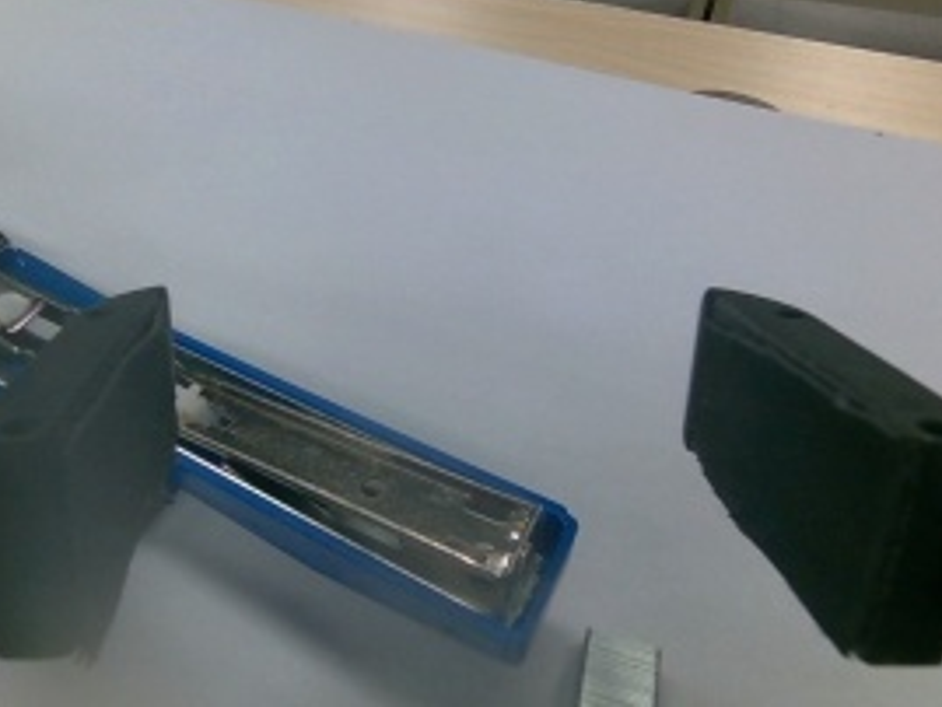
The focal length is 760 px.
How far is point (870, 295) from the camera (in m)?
0.199
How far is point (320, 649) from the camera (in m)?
0.144
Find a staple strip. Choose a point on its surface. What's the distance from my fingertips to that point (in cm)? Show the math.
Where the fingertips would meet: at (423, 330), depth ≈ 11.2 cm
Staple strip: at (621, 673), depth ≈ 13.7 cm
Ahead = object depth − fingertip depth = 13.7 − 11.2 = 2.5 cm
Right of the fingertips ≈ 3.8 cm
Down from the fingertips ≈ 6.4 cm
Straight-line distance = √(ahead² + right² + down²) = √(2.5² + 3.8² + 6.4²) = 7.9 cm
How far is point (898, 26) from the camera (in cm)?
120.3
